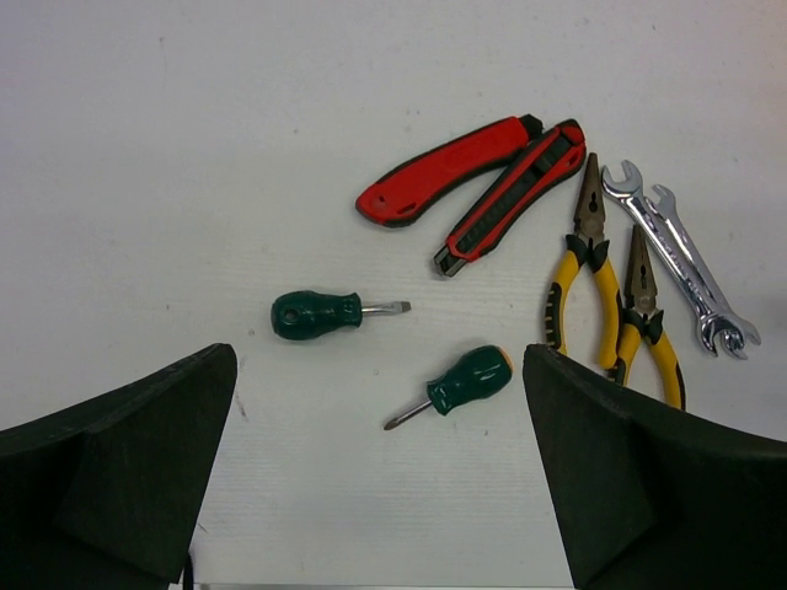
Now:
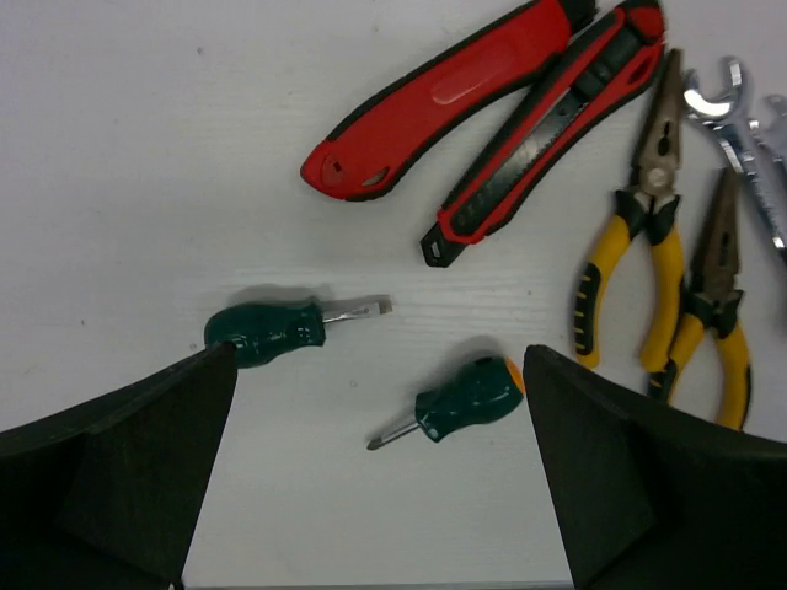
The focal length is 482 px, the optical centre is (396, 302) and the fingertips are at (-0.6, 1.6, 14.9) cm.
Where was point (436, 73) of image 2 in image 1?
[447, 151]
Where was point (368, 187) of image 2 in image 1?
[401, 214]
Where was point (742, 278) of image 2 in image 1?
[659, 300]
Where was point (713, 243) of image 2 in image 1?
[636, 274]
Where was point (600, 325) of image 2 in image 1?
[565, 327]
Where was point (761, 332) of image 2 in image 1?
[680, 339]
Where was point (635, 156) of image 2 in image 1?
[575, 213]
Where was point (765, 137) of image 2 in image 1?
[657, 208]
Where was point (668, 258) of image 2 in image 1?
[606, 280]
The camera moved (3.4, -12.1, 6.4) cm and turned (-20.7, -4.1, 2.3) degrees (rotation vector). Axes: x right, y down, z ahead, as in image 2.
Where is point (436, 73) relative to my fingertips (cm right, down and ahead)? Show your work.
In image 1: (447, 151)
Lens distortion: small
With the camera's turn undone = (447, 151) rotated by (20.7, 4.1, -2.3) degrees = (486, -83)
Shift in y = -83 - 73 = -156 px
Pixels from centre = -83 - 302 = -385 px
Depth = (focal length · move down - pixels from centre · move ahead) / shift = (482 · (-12.1) - (-385) · 6.4) / (-156) = (-5832.2 - (-2464)) / (-156) = -3368.2 / (-156) = 21.6 cm
Right of the camera = (x - centre x) · depth / focal length = (436 - 396) · 21.6 / 482 = 1.8 cm
Down from the camera = (y - centre y) · depth / focal length = (73 - 302) · 21.6 / 482 = -10.3 cm
Offset = (right, down, depth) - fingertips = (1.8, -10.3, 21.6) - (-0.6, 1.6, 14.9) = (2.4, -11.9, 6.7) cm
If I closed now, would that point be between the fingertips? no
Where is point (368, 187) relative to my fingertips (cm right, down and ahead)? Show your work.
In image 1: (401, 214)
Lens distortion: small
With the camera's turn undone = (401, 214) rotated by (20.7, 4.1, -2.3) degrees = (431, 10)
Shift in y = 10 - 187 = -177 px
Pixels from centre = 10 - 302 = -292 px
Depth = (focal length · move down - pixels from centre · move ahead) / shift = (482 · (-12.1) - (-292) · 6.4) / (-177) = (-5832.2 - (-1868.8)) / (-177) = -3963.4 / (-177) = 22.4 cm
Right of the camera = (x - centre x) · depth / focal length = (368 - 396) · 22.4 / 482 = -1.3 cm
Down from the camera = (y - centre y) · depth / focal length = (187 - 302) · 22.4 / 482 = -5.3 cm
Offset = (right, down, depth) - fingertips = (-1.3, -5.3, 22.4) - (-0.6, 1.6, 14.9) = (-0.7, -6.9, 7.5) cm
If I closed now, would that point be between the fingertips? no
